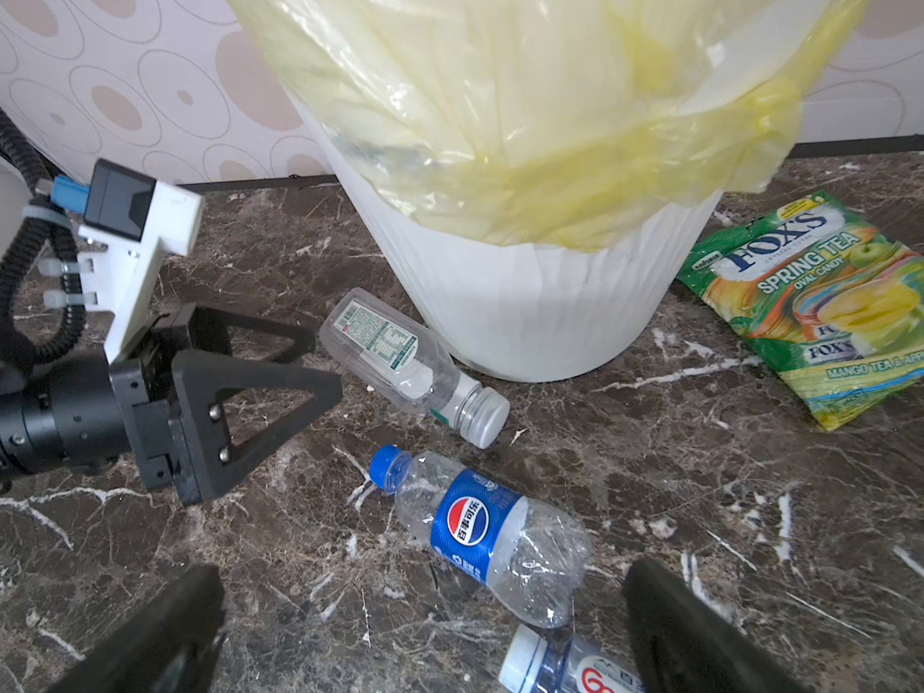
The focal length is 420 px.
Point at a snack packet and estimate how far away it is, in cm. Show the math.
Position in the image: (852, 315)
Endpoints: (770, 366), (897, 241)
Apparent size = √((897 − 770)² + (366 − 241)²) = 178 px
Actual size ≈ 11.9 cm
Distance = focal length × actual size ÷ apparent size = 420 × 11.9 ÷ 178 = 28.1 cm
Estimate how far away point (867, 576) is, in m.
0.244
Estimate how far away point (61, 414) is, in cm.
20.1
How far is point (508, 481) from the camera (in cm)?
31.6
